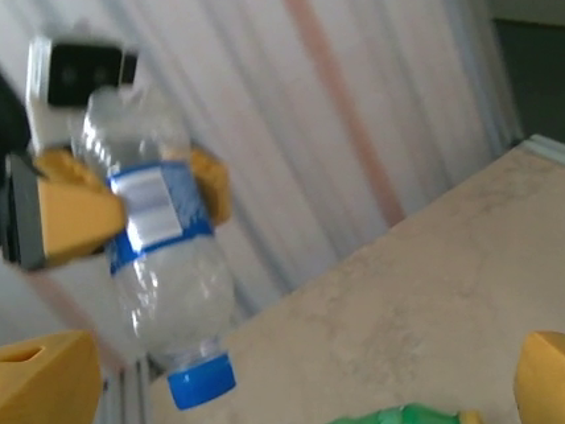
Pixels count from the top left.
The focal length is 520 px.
Splitting the photo down the middle, which half would be safe to throw away if the blue cap near (196,385) is needed, right or left?
=> right
In photo terms, if a rope tied to the blue cap near (196,385) is pulled leftwards, does the blue cap near (196,385) move toward the centre or away from the centre?
=> away from the centre
